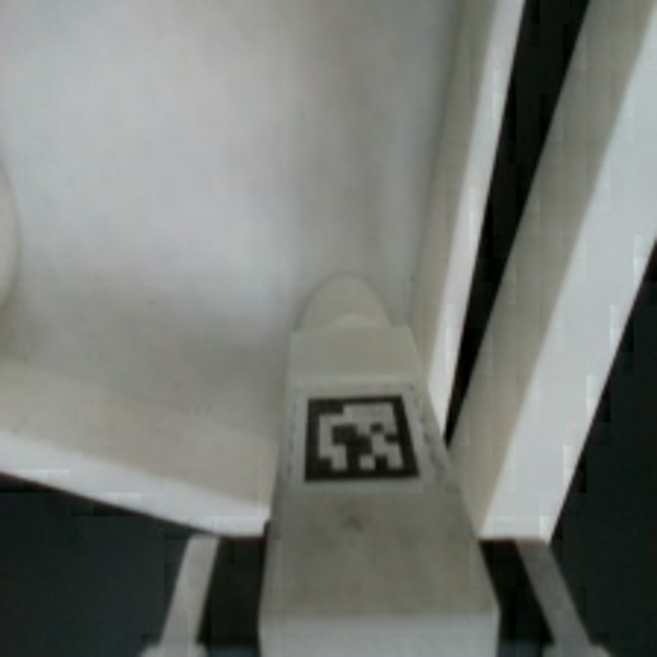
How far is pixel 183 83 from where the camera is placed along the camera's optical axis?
132 millimetres

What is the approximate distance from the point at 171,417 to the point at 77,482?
29 mm

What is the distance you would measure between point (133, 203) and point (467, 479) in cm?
11.1

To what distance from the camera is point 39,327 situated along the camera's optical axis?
14.0 cm

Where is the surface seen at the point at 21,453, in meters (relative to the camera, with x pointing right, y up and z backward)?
(-0.080, -0.019, -0.119)

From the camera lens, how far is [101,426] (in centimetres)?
13.0

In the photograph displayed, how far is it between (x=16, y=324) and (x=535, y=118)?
161 mm

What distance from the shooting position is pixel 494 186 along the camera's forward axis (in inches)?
5.70

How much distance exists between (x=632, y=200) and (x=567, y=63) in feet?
0.114

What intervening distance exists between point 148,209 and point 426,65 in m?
0.085

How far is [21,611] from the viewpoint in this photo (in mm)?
157

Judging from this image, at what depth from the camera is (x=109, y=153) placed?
0.437 feet

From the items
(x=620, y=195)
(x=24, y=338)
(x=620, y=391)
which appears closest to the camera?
(x=620, y=195)

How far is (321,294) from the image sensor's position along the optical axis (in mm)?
143

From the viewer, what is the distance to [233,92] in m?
0.133

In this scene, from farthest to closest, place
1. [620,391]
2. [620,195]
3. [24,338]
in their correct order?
1. [620,391]
2. [24,338]
3. [620,195]

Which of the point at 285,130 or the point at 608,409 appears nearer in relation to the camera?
the point at 285,130

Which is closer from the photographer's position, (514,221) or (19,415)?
(19,415)

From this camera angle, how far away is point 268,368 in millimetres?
147

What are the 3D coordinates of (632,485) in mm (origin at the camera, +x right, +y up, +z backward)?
(108, -33, -167)

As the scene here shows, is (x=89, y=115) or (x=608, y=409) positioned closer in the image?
(x=89, y=115)

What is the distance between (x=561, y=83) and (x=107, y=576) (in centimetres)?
17.2

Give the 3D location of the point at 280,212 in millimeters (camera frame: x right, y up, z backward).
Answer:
(-16, 19, -140)
